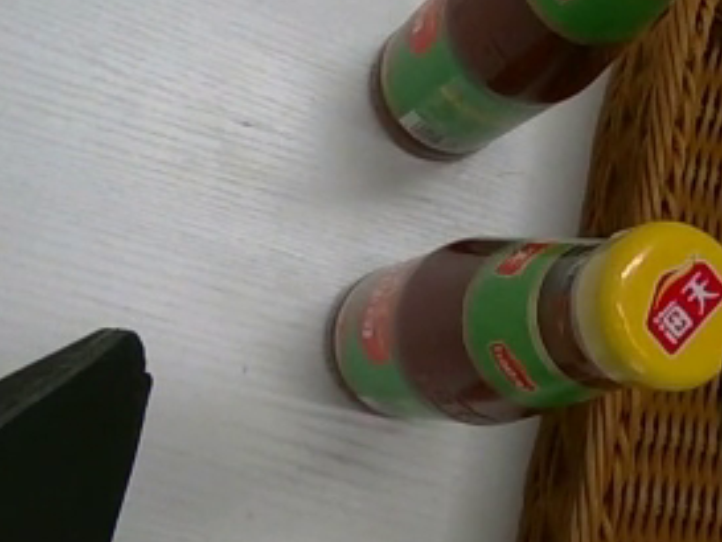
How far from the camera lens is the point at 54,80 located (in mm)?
356

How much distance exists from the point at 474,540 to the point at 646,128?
16.0 centimetres

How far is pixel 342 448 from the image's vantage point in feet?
1.207

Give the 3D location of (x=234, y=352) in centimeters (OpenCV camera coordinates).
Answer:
(-4.2, 2.8, 36.2)

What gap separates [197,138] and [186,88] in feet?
0.059

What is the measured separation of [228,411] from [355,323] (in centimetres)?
5.9

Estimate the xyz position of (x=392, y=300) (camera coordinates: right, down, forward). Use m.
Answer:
(0.010, 0.008, 0.300)

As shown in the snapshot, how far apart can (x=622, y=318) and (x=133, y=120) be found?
0.219 m

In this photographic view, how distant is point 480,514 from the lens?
14.88 inches

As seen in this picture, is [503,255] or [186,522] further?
[186,522]

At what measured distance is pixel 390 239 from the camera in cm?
38.0

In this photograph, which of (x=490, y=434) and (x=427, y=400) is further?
(x=490, y=434)

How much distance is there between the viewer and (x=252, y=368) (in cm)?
36.3

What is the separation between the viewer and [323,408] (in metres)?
0.368

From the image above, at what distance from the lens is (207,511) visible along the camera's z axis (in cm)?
35.4

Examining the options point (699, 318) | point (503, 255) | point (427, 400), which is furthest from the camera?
point (427, 400)

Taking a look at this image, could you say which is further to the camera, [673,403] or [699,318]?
[673,403]

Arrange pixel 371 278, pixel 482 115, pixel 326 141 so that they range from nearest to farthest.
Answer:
pixel 482 115, pixel 371 278, pixel 326 141

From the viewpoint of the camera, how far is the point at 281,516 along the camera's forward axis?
1.182 ft

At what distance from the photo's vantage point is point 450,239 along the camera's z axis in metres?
0.386

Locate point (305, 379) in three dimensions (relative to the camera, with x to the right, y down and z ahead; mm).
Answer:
(-19, 38, 367)

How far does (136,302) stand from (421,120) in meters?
0.113

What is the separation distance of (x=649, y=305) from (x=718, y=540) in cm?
24.0
